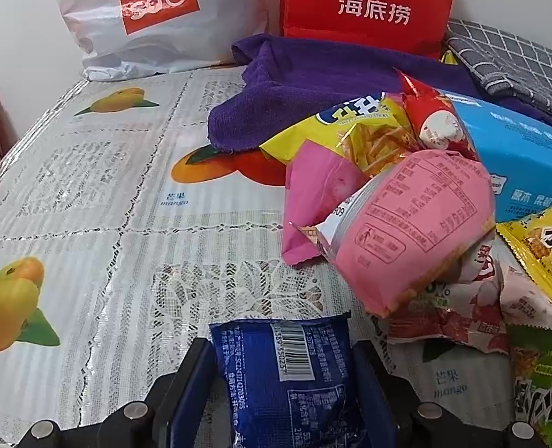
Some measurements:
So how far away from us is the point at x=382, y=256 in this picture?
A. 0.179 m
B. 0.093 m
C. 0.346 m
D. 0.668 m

B

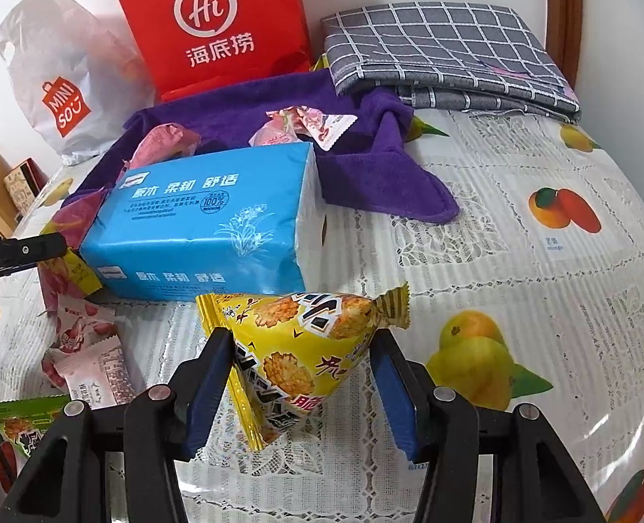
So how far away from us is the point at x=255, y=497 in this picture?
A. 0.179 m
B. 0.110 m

B

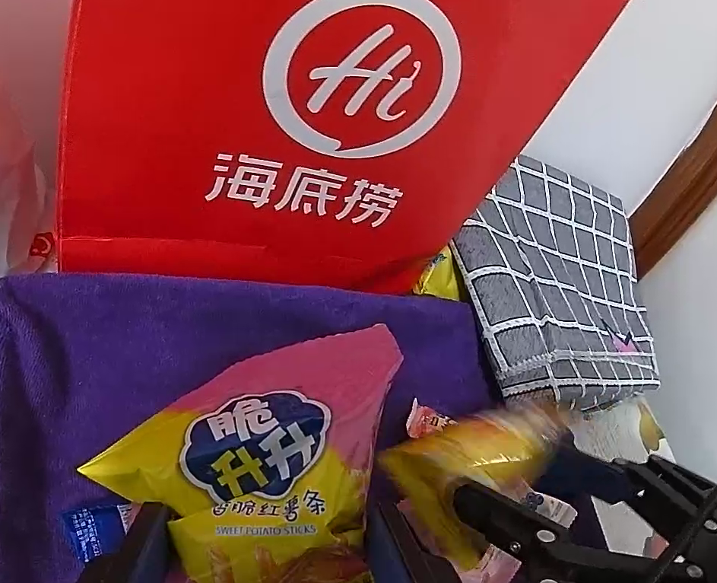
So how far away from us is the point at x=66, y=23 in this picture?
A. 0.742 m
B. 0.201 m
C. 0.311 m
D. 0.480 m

B

